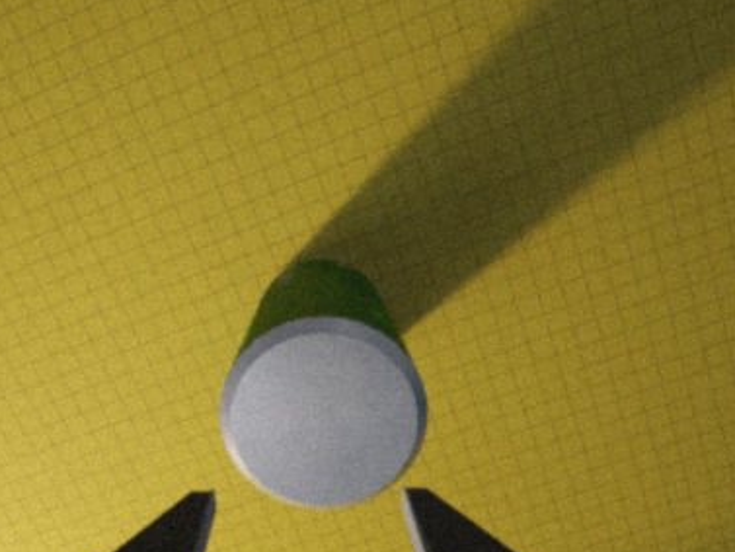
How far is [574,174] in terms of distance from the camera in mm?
292

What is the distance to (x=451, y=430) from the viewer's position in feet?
1.021

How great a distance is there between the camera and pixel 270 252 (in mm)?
286

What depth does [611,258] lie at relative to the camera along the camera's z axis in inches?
11.87

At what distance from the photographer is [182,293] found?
0.285m

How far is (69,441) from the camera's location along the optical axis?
0.294 metres

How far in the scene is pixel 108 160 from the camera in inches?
10.66

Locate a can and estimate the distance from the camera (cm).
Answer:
(322, 391), 17.3 cm

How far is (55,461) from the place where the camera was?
295 mm
